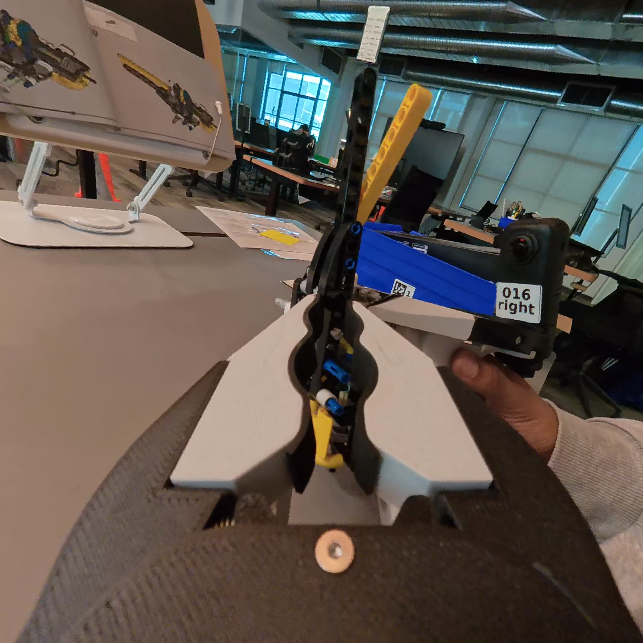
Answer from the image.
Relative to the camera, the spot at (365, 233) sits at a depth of 0.57m.
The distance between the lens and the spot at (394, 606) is 0.04m.
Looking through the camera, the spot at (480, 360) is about 0.20m away.
